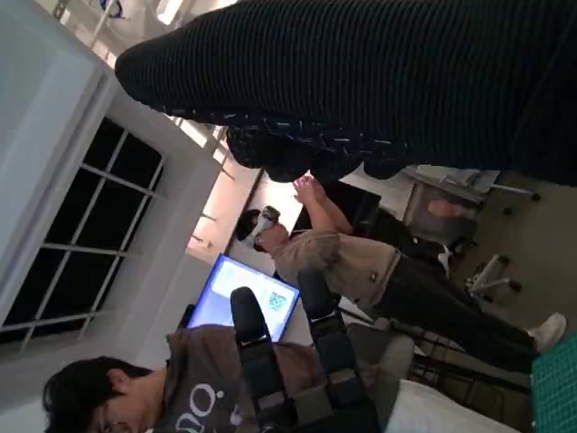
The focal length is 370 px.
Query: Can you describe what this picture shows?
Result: A tilted view of an indoor room shows a person wearing a headset, another dark-haired person in a dark top, a glowing screen, and black robotic fingers close to the camera.
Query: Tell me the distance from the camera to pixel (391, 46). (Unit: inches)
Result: 2.7
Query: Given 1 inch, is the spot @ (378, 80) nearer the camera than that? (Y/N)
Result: N
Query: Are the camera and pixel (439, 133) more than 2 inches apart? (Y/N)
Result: Y
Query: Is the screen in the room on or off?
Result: The screen is on.
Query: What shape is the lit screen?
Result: The lit screen is rectangular.
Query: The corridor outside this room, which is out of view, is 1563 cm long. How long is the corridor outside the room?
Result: The corridor is 1563 cm long.
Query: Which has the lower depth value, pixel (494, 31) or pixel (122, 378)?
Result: pixel (494, 31)
